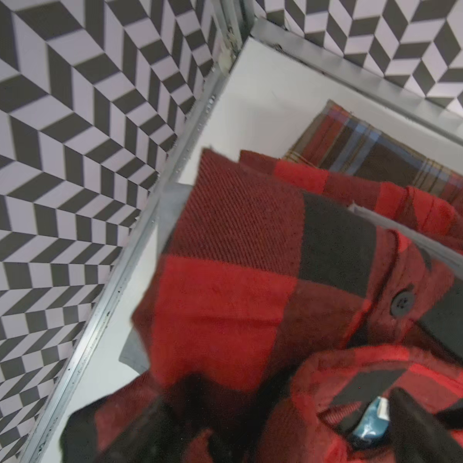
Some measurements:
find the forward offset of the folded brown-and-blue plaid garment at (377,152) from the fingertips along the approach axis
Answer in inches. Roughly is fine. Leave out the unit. 8
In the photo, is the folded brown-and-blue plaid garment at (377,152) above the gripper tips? yes
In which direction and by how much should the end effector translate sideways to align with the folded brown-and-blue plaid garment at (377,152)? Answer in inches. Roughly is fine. 5 right
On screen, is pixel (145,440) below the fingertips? yes
